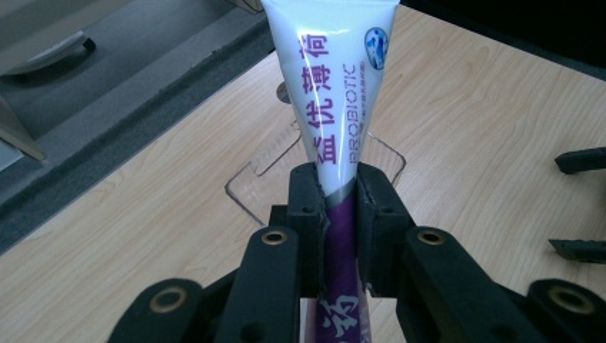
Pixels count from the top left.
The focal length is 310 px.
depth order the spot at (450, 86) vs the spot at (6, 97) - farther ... The spot at (6, 97)
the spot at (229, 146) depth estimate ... 15.4 in
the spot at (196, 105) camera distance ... 50.7 in
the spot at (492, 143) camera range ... 13.8 in
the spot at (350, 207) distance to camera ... 3.8 in
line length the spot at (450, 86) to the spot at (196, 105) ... 43.4 in
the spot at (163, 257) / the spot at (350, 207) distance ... 11.5 in
